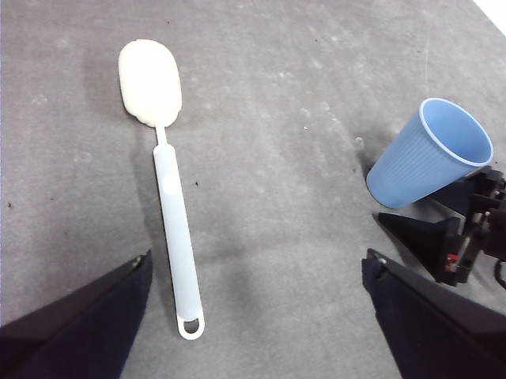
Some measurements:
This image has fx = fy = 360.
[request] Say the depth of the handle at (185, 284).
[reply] about 270 mm
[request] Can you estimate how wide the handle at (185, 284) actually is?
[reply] about 18 mm
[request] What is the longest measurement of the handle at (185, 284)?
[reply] about 165 mm
